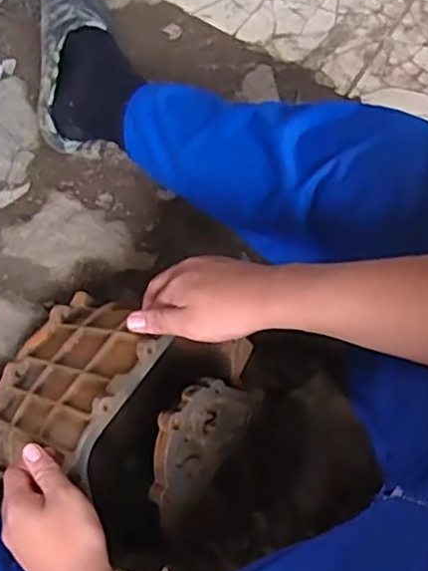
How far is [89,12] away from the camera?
3.134 feet

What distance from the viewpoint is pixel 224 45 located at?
1081 mm

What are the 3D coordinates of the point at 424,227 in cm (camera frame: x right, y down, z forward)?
(18.3, -4.9, 59.6)

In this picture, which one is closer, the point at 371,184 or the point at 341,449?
the point at 371,184

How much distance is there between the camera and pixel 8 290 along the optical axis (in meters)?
0.914

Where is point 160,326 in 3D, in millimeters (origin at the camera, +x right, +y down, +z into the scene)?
(-48, 37, 588)

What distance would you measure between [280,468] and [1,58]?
0.772 metres

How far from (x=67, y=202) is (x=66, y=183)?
0.041 metres

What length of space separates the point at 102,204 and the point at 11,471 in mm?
502

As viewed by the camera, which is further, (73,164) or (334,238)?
(73,164)

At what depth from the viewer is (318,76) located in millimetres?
1075

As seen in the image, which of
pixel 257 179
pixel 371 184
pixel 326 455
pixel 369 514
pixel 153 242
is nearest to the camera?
pixel 369 514

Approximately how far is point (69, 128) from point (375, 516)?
2.258ft

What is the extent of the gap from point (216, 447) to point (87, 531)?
21.9cm

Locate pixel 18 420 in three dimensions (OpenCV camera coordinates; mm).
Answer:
(-212, 145, 687)

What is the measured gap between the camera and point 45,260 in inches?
36.67

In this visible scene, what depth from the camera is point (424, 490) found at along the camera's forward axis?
49.8 centimetres

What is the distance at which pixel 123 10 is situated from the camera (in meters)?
1.088

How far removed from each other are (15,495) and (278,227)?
15.86 inches

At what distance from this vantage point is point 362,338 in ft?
1.800

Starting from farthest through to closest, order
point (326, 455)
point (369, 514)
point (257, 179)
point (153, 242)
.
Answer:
1. point (153, 242)
2. point (326, 455)
3. point (257, 179)
4. point (369, 514)

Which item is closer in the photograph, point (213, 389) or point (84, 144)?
point (213, 389)

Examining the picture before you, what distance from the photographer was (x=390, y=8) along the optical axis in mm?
1129
